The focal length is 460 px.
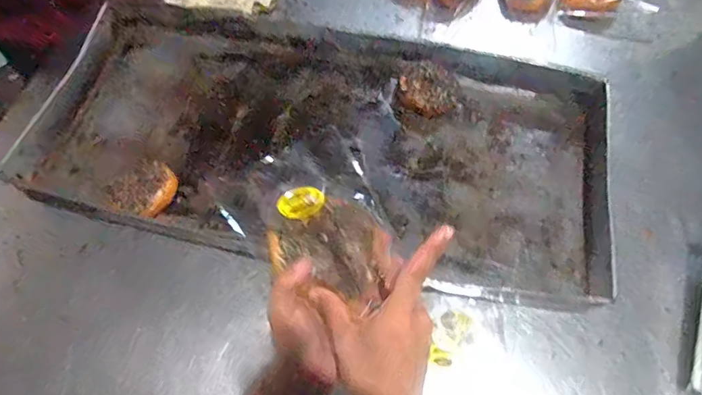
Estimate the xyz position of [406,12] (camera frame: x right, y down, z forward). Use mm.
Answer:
(102, -337, 847)

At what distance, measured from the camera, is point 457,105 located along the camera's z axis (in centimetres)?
72.0

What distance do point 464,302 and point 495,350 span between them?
0.070 m

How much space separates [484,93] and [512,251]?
0.267m

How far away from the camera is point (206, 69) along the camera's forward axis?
770mm

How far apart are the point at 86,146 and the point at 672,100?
3.106ft

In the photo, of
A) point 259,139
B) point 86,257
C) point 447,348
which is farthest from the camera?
point 259,139

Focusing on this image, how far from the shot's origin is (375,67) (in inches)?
29.02

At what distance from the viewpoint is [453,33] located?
81.1 centimetres

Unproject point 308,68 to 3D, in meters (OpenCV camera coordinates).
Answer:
(-0.068, -0.206, 0.742)

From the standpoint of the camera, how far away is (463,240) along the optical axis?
628 mm

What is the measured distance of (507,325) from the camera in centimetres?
57.1

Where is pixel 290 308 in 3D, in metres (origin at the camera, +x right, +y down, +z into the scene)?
(-0.046, 0.086, 0.345)

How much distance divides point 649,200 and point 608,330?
8.96 inches

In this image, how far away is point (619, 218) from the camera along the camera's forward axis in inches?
25.36

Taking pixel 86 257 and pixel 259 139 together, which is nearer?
pixel 86 257

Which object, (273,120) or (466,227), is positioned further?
(273,120)

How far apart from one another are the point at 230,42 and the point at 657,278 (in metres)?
0.741

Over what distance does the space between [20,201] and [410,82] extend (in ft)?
1.950

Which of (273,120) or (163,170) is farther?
(273,120)

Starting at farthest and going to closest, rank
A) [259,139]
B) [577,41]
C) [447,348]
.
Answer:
[577,41]
[259,139]
[447,348]

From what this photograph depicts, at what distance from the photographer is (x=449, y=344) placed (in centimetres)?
56.7

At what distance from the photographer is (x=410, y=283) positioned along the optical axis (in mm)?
311
